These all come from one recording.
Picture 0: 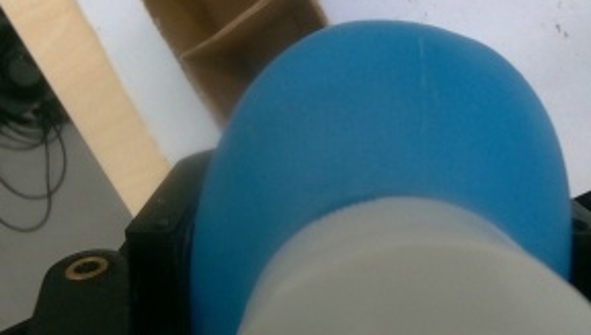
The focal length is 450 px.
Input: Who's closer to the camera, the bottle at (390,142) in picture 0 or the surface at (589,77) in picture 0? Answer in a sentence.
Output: The bottle at (390,142) in picture 0 is closer.
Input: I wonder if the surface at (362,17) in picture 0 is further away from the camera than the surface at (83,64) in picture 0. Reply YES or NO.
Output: NO
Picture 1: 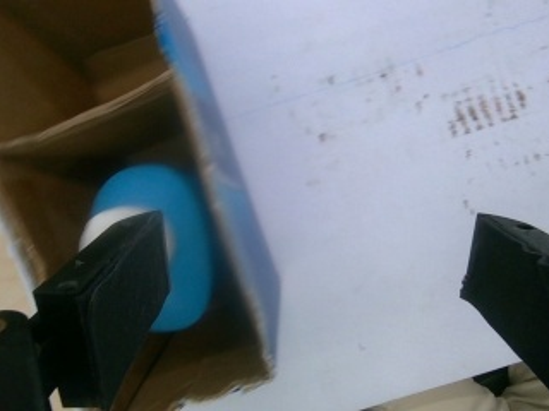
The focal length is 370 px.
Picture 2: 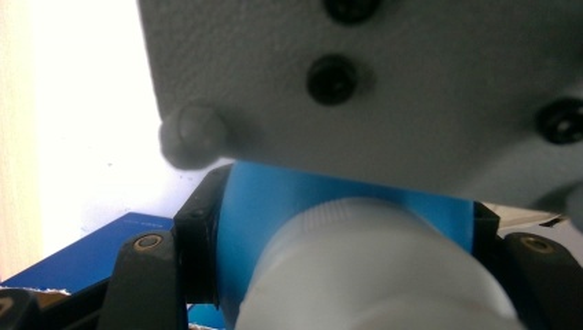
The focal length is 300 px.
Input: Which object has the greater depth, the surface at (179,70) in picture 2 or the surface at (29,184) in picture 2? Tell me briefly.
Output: The surface at (29,184) in picture 2, by depth.
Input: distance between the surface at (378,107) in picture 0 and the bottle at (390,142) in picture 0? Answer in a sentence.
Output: I get 0.8 cm.
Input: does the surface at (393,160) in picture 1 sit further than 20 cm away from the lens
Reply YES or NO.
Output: YES
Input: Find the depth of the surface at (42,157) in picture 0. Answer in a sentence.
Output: I'd estimate 128.9 cm.
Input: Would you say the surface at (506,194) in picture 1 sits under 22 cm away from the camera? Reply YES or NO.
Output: NO
